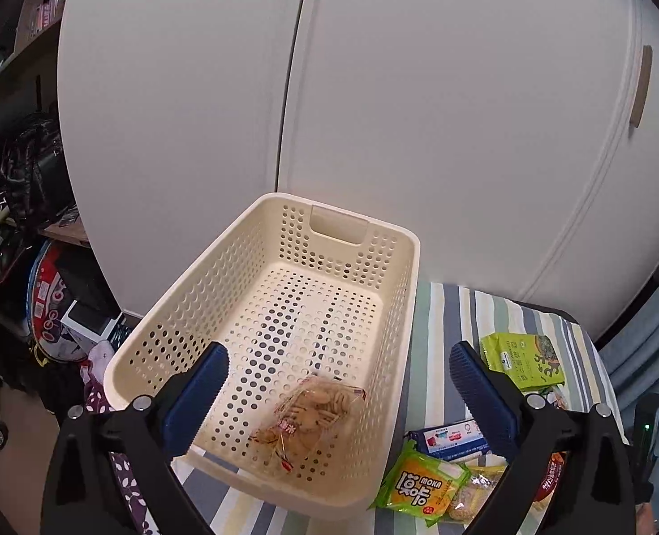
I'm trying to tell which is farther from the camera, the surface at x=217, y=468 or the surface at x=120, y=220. surface at x=120, y=220
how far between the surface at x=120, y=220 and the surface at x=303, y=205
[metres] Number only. 0.356
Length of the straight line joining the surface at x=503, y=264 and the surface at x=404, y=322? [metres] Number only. 0.276
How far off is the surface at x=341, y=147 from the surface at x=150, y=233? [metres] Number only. 0.350
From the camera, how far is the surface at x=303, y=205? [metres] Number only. 0.322
